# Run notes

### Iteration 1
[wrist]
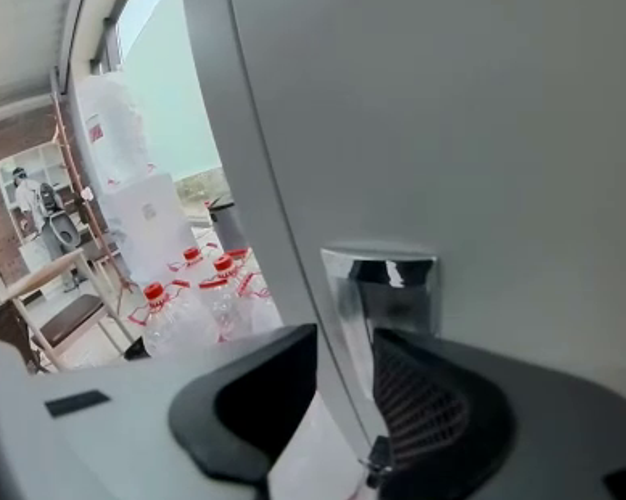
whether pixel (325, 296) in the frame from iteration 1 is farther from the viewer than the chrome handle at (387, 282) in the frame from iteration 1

Yep

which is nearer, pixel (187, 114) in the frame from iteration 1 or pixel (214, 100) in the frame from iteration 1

Pixel (214, 100) in the frame from iteration 1


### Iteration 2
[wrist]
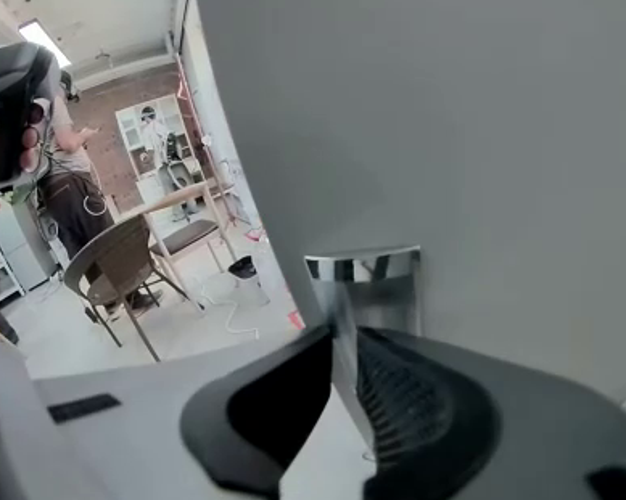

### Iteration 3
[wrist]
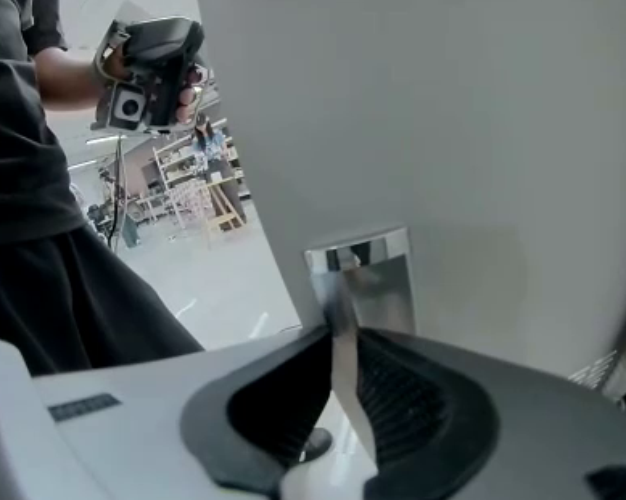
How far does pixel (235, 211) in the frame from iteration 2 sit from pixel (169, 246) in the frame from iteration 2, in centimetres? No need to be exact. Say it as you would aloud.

One hundred twenty-five centimetres

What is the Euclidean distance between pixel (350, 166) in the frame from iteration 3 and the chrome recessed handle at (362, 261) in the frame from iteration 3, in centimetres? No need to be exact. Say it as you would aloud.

Four centimetres

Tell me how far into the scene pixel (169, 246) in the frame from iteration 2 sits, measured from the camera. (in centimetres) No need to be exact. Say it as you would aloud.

One hundred thirty-eight centimetres

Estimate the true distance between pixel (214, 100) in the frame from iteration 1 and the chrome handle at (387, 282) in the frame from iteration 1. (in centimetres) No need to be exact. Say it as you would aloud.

Ten centimetres

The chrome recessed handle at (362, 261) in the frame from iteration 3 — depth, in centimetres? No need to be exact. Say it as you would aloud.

Ten centimetres

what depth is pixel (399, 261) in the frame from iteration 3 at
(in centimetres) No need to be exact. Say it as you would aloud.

Ten centimetres

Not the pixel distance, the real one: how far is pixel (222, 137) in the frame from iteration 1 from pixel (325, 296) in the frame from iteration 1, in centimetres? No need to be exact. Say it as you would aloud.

Eight centimetres

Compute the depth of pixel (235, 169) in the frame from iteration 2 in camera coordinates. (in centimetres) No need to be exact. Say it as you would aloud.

One hundred thirty-three centimetres

